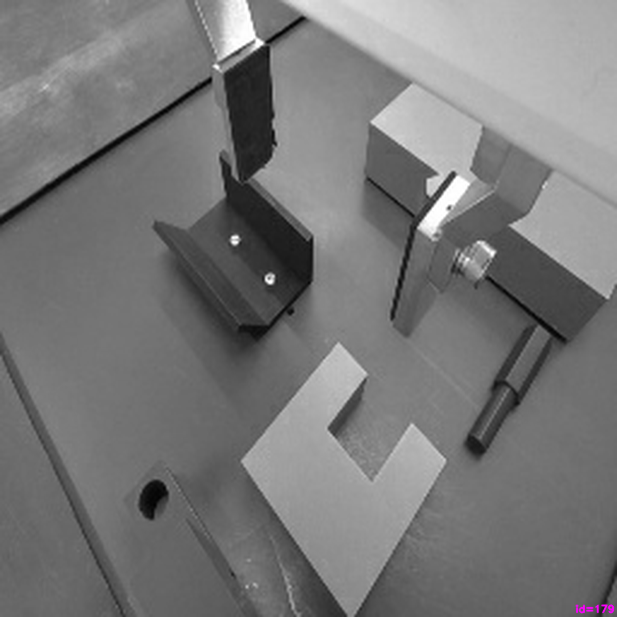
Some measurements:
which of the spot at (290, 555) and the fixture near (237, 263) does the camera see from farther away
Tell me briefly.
The fixture near (237, 263), it's more distant.
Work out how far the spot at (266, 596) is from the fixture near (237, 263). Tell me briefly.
Estimated: 0.209 m.
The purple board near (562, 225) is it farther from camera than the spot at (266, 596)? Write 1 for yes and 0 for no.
1
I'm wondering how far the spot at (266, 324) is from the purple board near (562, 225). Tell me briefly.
Roughly 0.257 m in a straight line.
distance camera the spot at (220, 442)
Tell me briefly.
Its depth is about 0.291 m.
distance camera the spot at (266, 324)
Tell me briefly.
I'd say 0.327 m.
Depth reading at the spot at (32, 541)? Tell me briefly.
Around 0.238 m.
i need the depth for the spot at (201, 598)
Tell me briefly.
That's 0.162 m.
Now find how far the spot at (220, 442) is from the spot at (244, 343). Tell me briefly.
It comes to 0.068 m.
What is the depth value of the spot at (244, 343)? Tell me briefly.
It's 0.328 m away.
